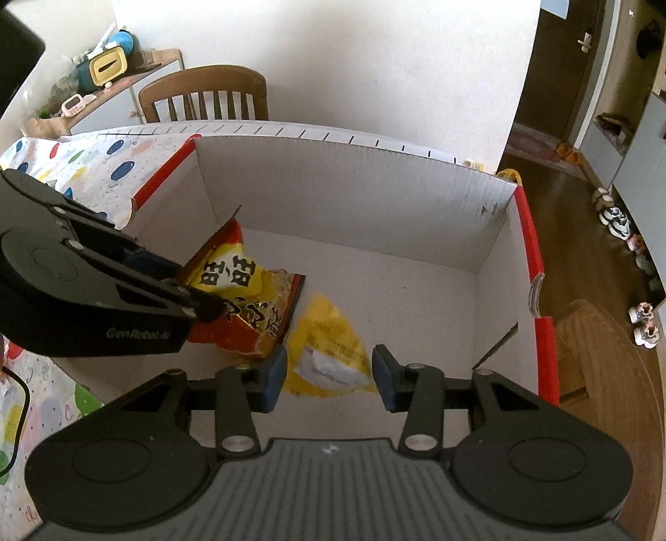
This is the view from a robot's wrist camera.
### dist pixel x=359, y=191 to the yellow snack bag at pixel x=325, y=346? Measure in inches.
5.9 inches

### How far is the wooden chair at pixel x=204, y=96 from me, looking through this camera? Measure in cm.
74.9 centimetres

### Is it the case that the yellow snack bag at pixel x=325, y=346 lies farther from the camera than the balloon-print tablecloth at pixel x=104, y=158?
nope

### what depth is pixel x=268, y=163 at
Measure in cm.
24.3 centimetres

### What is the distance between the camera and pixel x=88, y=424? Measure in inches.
2.0 inches

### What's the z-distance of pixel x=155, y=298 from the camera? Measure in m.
0.102 metres

